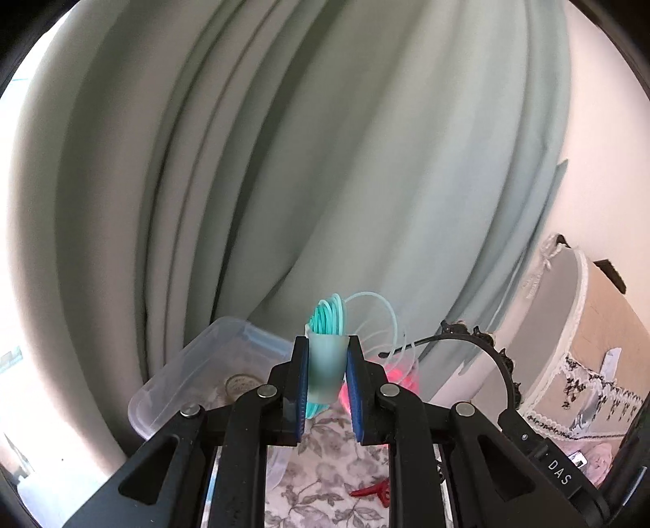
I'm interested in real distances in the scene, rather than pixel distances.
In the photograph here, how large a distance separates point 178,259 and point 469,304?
53.6cm

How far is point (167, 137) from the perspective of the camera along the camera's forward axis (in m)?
0.233

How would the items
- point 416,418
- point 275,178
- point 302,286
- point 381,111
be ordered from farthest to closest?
point 302,286, point 275,178, point 381,111, point 416,418

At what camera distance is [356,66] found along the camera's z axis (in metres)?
0.360

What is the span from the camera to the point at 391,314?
514 millimetres

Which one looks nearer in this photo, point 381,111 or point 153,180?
point 153,180

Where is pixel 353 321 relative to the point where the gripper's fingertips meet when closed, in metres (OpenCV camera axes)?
(0.065, 0.059, 0.409)

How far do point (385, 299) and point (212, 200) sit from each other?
395 millimetres

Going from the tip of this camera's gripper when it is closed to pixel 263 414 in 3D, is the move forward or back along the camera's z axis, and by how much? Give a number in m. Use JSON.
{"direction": "back", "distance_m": 0.062}

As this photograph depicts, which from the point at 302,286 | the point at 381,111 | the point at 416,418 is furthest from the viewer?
the point at 302,286

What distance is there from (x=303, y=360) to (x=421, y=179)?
0.422 meters

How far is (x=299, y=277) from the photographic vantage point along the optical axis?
53.0 cm

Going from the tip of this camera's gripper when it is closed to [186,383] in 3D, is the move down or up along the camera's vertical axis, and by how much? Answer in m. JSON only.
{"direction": "down", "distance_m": 0.141}

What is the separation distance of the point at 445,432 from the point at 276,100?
0.548 meters

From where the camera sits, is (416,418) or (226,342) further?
(226,342)

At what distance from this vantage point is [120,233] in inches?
7.66

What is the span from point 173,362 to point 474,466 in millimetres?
380

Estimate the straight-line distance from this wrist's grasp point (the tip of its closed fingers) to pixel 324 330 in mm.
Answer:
19

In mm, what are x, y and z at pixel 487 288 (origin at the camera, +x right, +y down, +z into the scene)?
(328, 21, 423)

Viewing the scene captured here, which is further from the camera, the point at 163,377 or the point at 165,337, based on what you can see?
the point at 165,337

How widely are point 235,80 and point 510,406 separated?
18.64 inches

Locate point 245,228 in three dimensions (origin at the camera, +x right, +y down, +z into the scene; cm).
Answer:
(-16.5, -10.6, 50.7)

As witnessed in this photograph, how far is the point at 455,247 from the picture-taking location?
16.53 inches

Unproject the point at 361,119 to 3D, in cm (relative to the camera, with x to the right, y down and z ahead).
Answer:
(7.4, -30.9, 41.1)

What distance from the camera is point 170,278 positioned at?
32.9 centimetres

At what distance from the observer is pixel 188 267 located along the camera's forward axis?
1.144 feet

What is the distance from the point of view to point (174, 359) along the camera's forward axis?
0.312 metres
